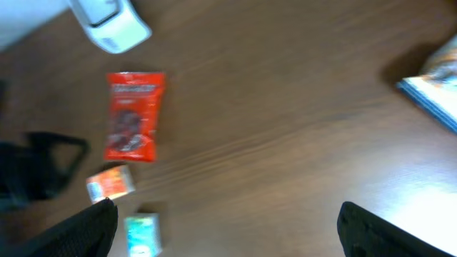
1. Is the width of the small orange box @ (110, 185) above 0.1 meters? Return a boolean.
False
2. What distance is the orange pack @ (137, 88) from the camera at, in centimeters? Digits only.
42
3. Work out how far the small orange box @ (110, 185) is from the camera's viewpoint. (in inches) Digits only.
17
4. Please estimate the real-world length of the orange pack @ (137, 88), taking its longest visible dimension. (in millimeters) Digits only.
160
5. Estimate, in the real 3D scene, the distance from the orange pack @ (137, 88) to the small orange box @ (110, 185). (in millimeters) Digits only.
188
